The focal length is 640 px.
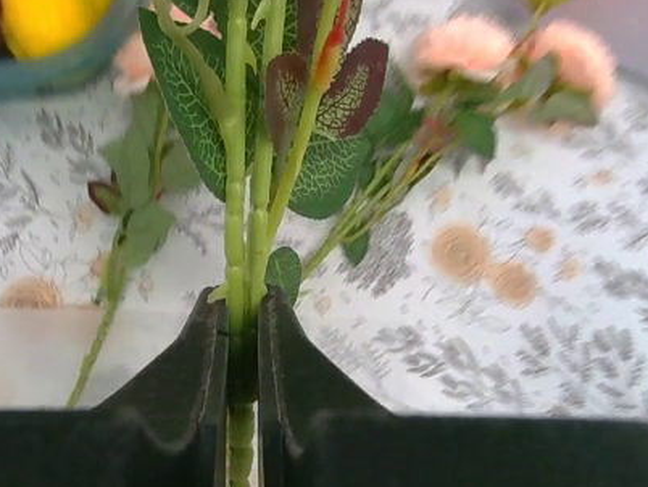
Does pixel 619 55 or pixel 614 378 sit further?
pixel 619 55

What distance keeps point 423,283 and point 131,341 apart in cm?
19.6

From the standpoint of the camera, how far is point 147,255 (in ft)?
1.250

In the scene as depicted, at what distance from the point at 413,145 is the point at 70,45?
23.1cm

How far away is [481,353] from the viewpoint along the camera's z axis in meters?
0.432

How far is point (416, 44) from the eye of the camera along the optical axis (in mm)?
452

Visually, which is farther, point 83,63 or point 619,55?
point 619,55

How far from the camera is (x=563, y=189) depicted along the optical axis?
0.469 meters

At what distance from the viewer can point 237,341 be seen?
0.404ft

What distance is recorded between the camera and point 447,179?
45.7cm

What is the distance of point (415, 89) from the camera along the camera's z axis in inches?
17.82

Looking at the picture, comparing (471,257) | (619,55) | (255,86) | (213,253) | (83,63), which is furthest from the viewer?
(619,55)

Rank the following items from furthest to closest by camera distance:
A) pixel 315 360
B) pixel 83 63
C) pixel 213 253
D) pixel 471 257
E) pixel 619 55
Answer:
pixel 619 55
pixel 471 257
pixel 213 253
pixel 83 63
pixel 315 360

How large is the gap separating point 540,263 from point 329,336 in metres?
0.156

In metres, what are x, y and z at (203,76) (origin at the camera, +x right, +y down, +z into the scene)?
(-0.023, -0.031, 0.116)

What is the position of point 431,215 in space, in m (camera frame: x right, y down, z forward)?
(0.073, -0.020, 0.449)

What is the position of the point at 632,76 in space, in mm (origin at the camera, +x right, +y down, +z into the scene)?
(235, -128, 505)

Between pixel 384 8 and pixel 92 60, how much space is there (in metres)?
0.232

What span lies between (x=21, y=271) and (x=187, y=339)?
33.9 centimetres

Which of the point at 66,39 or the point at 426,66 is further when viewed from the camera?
the point at 426,66

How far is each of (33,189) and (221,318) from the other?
345 millimetres

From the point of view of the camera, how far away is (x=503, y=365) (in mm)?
432

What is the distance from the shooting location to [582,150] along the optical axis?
47.8 centimetres
